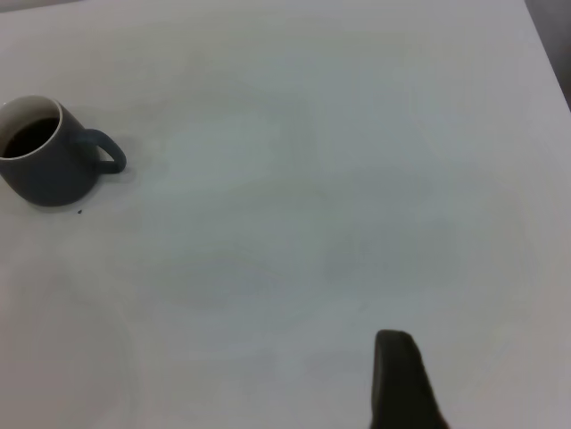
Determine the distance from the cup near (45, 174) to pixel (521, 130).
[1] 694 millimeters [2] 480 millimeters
2
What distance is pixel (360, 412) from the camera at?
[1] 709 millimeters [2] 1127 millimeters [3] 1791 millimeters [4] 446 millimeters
4
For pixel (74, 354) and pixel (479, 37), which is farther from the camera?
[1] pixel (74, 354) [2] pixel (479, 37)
2
